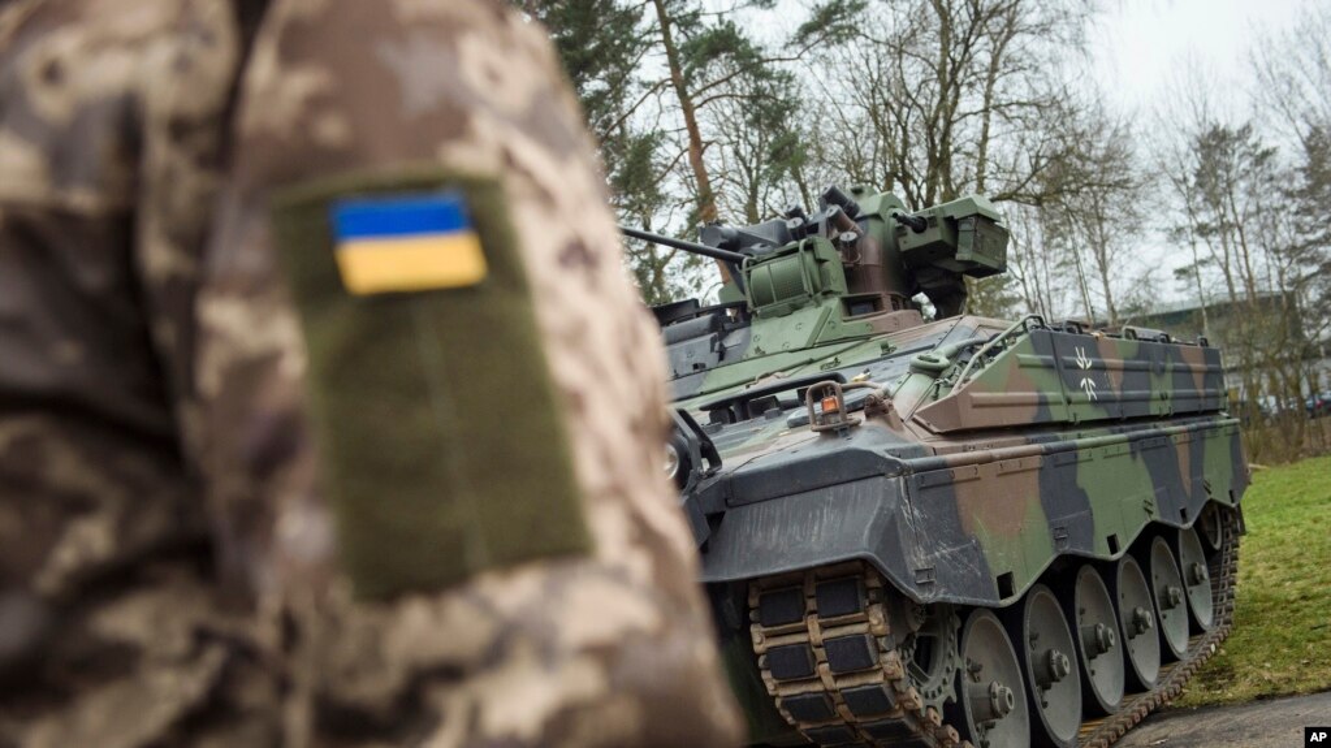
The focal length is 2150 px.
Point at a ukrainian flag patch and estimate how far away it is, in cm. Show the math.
Location: (406, 243)
Endpoints: (336, 240), (480, 246)
Size in the image = √((480 − 336)² + (246 − 240)²) = 144 px
True size ≈ 4.9 cm
Distance from the camera = focal length × true size / size in the image = 2150 × 4.9 / 144 = 73.2 cm
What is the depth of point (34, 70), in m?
0.756
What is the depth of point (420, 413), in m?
0.722
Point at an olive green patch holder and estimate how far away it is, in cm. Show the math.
Location: (428, 401)
Endpoints: (361, 177), (480, 569)
Size in the image = √((480 − 361)² + (569 − 177)²) = 410 px
True size ≈ 13.8 cm
Distance from the camera = focal length × true size / size in the image = 2150 × 13.8 / 410 = 72.4 cm
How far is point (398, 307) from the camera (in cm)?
72.4
